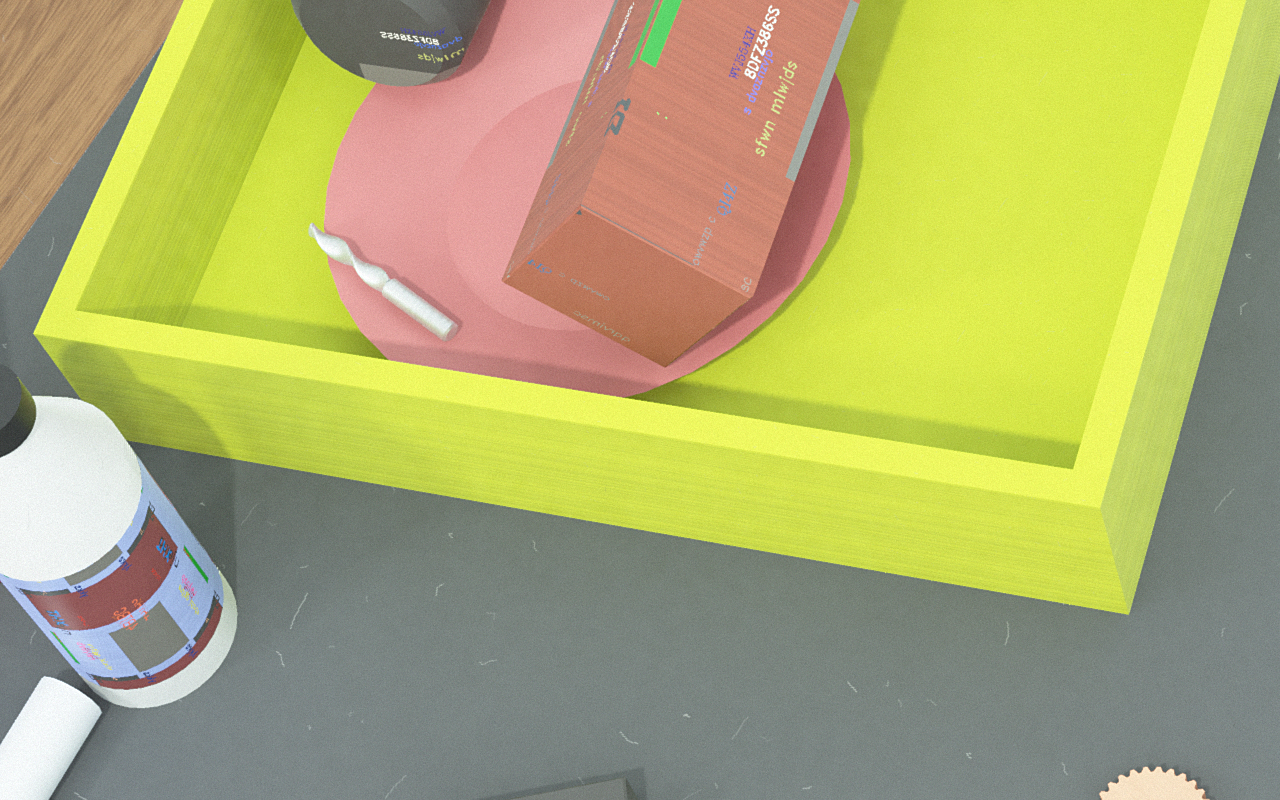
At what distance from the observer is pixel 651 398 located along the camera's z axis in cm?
128.4

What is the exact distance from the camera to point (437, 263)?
1332 millimetres

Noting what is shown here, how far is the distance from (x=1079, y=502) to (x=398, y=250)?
0.319m

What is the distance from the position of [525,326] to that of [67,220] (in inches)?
8.29

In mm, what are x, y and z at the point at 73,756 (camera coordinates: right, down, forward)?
(-203, 128, 1258)

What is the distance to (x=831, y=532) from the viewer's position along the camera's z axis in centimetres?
121.2

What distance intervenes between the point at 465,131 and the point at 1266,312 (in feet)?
1.052

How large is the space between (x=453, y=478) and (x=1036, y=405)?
0.211 m

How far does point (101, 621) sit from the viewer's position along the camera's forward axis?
1.217 meters

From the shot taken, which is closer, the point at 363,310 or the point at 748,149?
the point at 748,149

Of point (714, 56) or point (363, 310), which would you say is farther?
point (363, 310)

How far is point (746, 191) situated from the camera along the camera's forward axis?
121.2cm

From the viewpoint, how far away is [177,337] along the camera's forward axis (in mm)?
1260

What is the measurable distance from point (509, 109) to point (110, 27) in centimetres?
106.8

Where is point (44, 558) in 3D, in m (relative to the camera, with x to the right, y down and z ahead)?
(-0.200, 0.053, 1.178)

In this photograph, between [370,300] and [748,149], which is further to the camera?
[370,300]

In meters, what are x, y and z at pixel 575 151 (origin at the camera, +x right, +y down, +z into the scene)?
(-0.023, -0.087, 1.235)

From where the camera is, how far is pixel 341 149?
1.353 m

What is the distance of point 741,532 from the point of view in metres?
1.235

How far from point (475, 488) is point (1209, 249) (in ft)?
0.905

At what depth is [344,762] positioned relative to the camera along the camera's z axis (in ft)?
4.068
